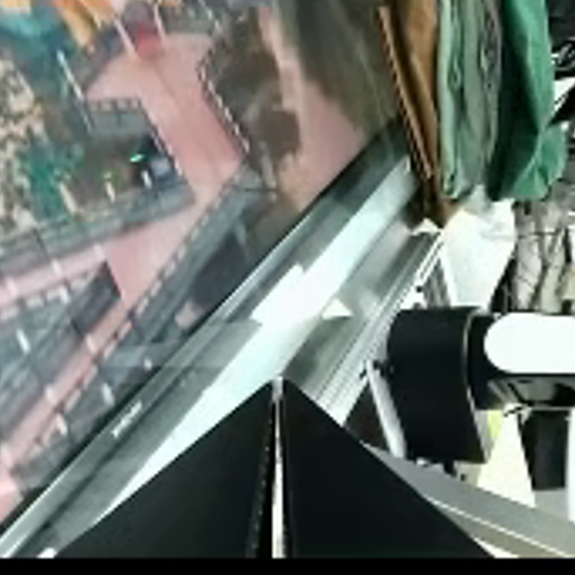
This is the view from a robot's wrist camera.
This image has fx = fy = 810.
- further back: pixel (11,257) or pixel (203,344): pixel (203,344)
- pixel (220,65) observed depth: 54 centimeters
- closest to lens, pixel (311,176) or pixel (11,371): pixel (11,371)
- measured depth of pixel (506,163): 84 centimeters
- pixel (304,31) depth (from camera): 64 centimeters
